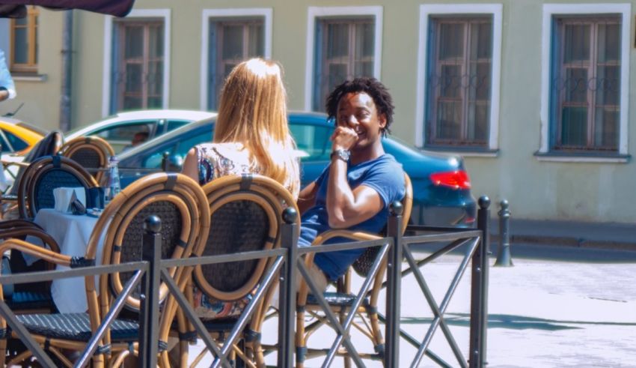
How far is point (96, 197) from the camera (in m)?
12.007
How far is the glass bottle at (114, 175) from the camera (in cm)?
1275.3
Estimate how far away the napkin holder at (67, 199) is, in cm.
1144.1
